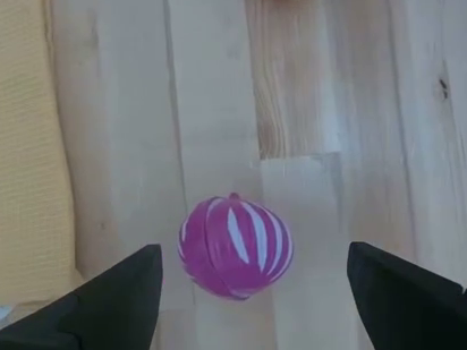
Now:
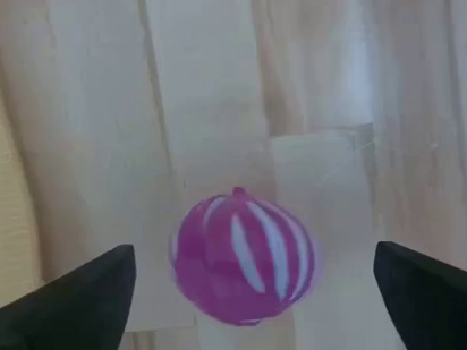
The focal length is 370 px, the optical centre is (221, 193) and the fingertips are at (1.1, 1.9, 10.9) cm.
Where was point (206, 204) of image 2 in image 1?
[209, 202]
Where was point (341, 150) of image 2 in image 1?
[316, 171]
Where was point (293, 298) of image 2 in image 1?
[272, 271]
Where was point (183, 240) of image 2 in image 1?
[190, 228]
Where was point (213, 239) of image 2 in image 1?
[213, 227]
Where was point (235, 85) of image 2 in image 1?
[235, 118]
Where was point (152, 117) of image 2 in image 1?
[171, 140]
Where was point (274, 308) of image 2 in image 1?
[257, 280]
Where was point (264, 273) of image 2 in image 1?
[250, 253]
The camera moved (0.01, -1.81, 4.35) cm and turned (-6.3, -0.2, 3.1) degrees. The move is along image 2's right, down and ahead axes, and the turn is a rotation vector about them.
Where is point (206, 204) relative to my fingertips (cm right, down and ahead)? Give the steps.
Same point in image 1: (209, 202)
Lens distortion: small
Without the rotation = (209, 202) rotated by (6.3, 0.2, -3.1) degrees = (210, 162)
Parallax in y = 162 - 204 = -42 px
Pixels from centre = 162 - 193 = -31 px
Depth = (focal length · move down - pixels from centre · move ahead) / parallax = (370 · (-1.81) - (-31) · 4.35) / (-42) = (-669.7 - (-134.85)) / (-42) = -534.85 / (-42) = 12.7 cm
Right of the camera = (x - centre x) · depth / focal length = (206 - 221) · 12.7 / 370 = -0.5 cm
Down from the camera = (y - centre y) · depth / focal length = (204 - 193) · 12.7 / 370 = 0.4 cm
Offset = (right, down, depth) - fingertips = (-0.5, 0.4, 12.7) - (1.1, 1.9, 10.9) = (-1.6, -1.5, 1.8) cm
Between the fingers? no
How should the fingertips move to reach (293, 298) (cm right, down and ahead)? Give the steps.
Same point in image 1: (272, 271)
Lens distortion: small
Without the rotation = (272, 271) rotated by (6.3, 0.2, -3.1) degrees = (275, 227)
Parallax in y = 227 - 298 = -71 px
Pixels from centre = 227 - 193 = 34 px
Depth = (focal length · move down - pixels from centre · move ahead) / parallax = (370 · (-1.81) - 34 · 4.35) / (-71) = (-669.7 - 147.9) / (-71) = -817.6 / (-71) = 11.5 cm
Right of the camera = (x - centre x) · depth / focal length = (293 - 221) · 11.5 / 370 = 2.2 cm
Down from the camera = (y - centre y) · depth / focal length = (298 - 193) · 11.5 / 370 = 3.3 cm
Offset = (right, down, depth) - fingertips = (2.2, 3.3, 11.5) - (1.1, 1.9, 10.9) = (1.1, 1.4, 0.6) cm
Between the fingers? maybe
